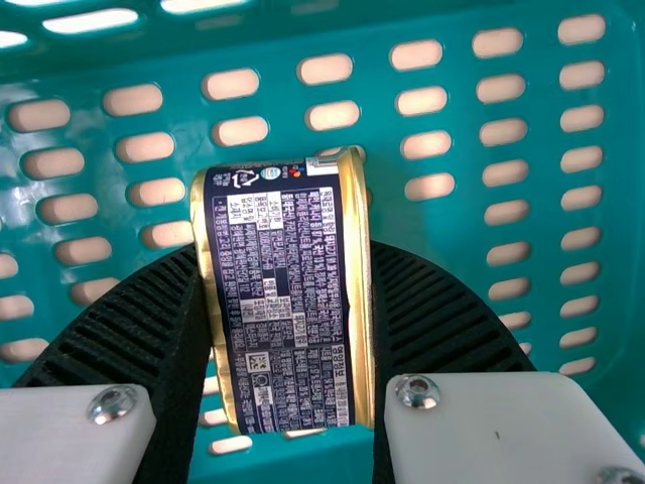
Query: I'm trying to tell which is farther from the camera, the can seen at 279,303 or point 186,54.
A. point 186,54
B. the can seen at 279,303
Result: A
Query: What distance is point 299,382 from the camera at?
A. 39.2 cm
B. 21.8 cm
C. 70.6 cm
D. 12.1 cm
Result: D
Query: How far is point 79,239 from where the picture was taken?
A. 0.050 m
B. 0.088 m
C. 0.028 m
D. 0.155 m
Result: D
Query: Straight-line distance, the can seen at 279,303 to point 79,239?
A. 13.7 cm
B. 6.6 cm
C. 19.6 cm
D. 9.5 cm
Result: D
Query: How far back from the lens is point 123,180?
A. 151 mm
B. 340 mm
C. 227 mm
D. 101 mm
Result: A
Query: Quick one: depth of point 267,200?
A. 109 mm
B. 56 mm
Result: A
